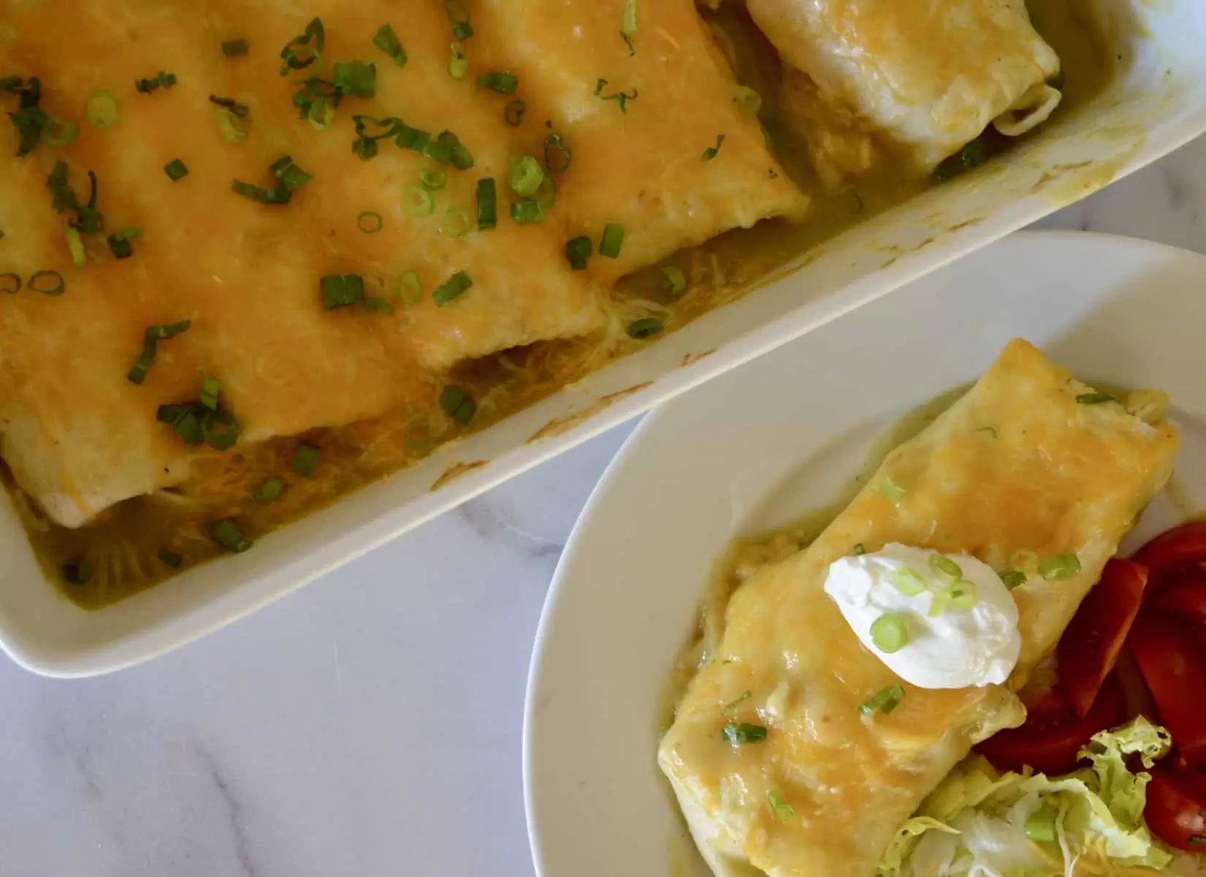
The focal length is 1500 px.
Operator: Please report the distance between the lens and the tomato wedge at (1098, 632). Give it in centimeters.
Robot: Its depth is about 42 centimeters.
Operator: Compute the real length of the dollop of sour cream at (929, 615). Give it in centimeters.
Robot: 5 centimeters, roughly.
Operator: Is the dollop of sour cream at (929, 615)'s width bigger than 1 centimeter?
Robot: yes
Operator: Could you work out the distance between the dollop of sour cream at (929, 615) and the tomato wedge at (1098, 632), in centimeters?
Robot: My estimate is 7 centimeters.
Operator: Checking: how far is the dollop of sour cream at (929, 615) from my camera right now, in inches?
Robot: The depth is 15 inches.
